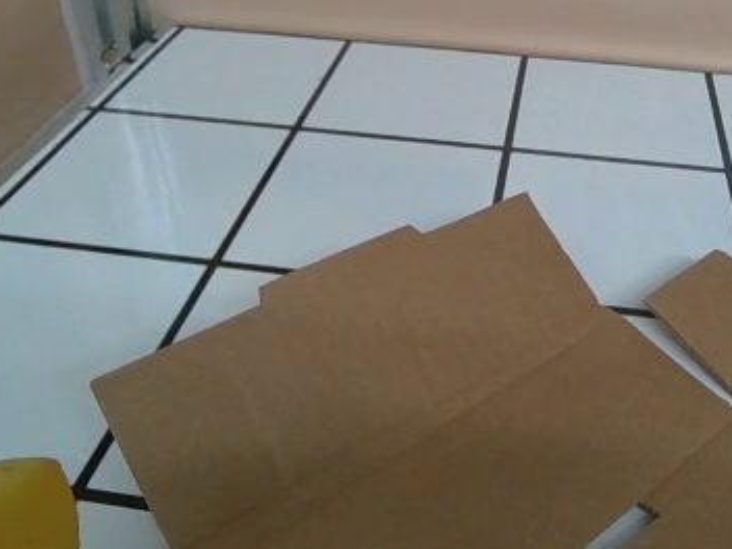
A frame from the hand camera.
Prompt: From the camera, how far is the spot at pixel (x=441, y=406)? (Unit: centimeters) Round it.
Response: Approx. 25 centimetres

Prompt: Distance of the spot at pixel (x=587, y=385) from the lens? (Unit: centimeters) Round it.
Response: Approx. 26 centimetres

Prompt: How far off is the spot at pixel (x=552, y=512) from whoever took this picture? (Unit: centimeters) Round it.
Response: Approx. 23 centimetres

